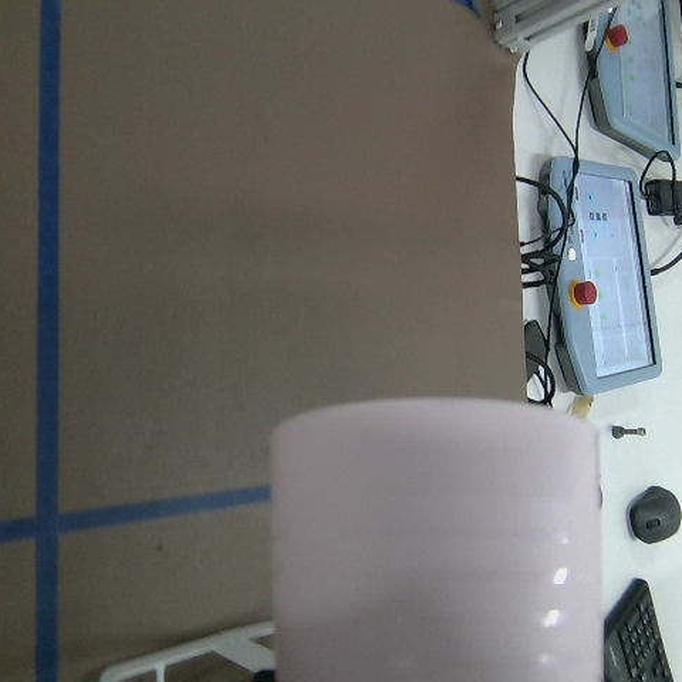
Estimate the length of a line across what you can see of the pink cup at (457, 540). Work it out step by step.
Real size ≈ 6.4 cm
Opposite edges: (273, 540), (600, 540)
Size in the image = 600 − 273 = 327 px
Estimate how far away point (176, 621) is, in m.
0.373
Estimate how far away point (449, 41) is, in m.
0.511
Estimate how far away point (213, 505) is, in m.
0.388
